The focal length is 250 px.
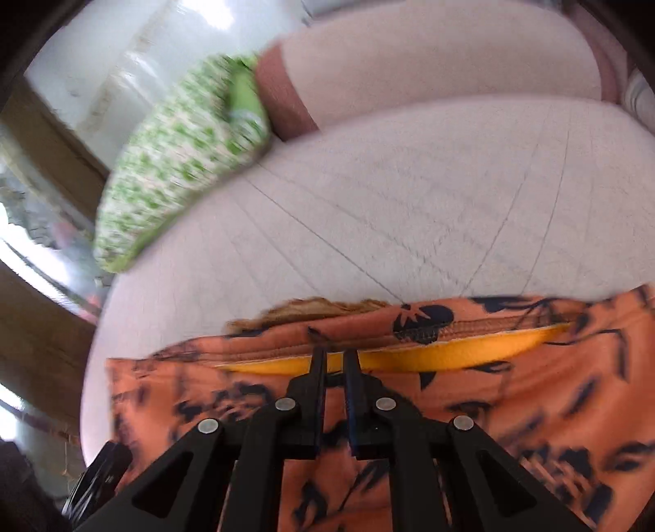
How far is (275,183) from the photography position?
0.300 metres

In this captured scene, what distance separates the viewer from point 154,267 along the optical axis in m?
0.365

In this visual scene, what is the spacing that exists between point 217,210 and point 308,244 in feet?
0.715

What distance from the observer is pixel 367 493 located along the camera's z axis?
0.083 metres

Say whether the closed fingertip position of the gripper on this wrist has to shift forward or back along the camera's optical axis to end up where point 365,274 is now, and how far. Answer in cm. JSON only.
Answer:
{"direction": "forward", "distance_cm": 3.9}

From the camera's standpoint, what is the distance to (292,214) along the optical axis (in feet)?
0.799

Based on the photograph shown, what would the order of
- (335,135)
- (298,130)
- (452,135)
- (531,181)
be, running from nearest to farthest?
(531,181) < (452,135) < (335,135) < (298,130)

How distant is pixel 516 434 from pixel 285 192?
30.1cm

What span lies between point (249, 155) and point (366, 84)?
0.221 m

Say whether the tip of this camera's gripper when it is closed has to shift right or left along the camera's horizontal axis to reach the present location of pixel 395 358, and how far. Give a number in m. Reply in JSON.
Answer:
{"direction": "right", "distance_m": 0.028}

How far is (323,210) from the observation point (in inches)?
8.85

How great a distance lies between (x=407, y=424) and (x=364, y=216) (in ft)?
0.543

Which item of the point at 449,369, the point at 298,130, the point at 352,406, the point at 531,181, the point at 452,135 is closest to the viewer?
the point at 352,406

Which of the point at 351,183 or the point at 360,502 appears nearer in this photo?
the point at 360,502

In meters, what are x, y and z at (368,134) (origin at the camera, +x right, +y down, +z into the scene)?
(0.047, -0.195, 0.274)

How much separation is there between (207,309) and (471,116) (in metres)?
0.370

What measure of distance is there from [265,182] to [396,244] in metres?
0.229

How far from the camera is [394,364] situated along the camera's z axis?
11.0 centimetres

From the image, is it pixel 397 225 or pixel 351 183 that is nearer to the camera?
pixel 397 225

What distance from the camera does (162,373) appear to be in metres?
0.159

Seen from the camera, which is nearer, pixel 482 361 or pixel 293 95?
pixel 482 361

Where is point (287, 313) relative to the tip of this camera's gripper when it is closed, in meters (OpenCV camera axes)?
(-0.026, -0.022, 0.011)

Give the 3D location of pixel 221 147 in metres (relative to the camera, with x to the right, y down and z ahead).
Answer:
(-0.166, -0.212, 0.310)

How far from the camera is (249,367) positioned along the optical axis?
0.454 feet

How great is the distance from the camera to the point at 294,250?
0.213 metres

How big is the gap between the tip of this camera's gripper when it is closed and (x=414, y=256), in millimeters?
84

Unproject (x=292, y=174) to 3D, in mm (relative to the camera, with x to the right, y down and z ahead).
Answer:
(-50, -144, 294)
